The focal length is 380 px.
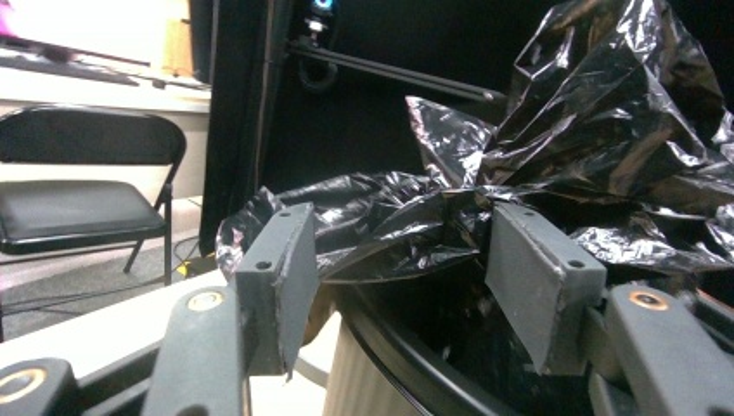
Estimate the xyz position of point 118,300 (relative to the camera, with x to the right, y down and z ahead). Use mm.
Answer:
(-925, 344, 1382)

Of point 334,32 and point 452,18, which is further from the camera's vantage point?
point 334,32

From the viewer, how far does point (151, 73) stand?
1.702 metres

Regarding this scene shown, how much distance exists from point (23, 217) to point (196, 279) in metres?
0.805

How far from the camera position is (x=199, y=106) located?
1657 mm

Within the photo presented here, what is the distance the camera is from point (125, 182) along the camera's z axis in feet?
4.496

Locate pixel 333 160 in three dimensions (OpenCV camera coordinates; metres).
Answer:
(-0.144, -0.197, 1.564)

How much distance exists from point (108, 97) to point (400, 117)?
3.476 feet

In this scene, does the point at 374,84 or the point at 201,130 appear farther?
the point at 201,130

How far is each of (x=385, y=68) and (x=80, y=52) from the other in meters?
1.192

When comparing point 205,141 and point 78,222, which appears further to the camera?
point 205,141

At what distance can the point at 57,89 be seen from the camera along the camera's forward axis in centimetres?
121.6

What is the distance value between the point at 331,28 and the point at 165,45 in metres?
0.968

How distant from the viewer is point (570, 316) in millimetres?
74

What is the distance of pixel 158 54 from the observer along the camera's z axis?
5.547 feet

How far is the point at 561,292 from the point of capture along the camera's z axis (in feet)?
0.239

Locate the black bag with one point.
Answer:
(556, 165)

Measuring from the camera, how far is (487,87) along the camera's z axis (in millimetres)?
1215
